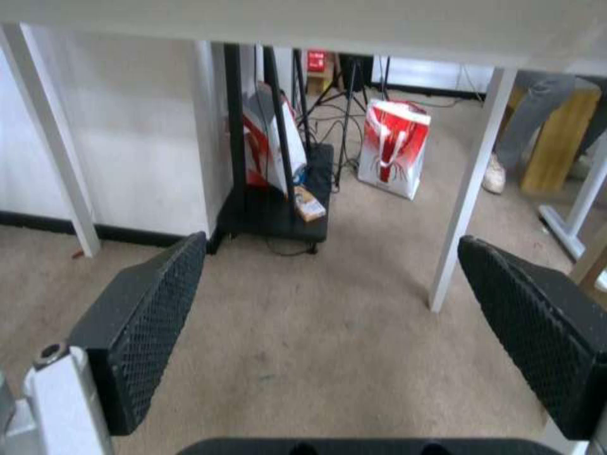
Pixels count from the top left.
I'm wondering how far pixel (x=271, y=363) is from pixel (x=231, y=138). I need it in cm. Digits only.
58.9
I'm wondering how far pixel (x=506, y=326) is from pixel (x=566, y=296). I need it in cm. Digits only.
1.8
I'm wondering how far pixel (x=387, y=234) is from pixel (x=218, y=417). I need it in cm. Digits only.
85.1
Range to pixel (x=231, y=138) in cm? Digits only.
107.5
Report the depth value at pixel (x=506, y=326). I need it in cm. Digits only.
9.6
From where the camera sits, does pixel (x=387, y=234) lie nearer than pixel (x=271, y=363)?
no
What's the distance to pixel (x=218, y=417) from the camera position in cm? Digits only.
74.3
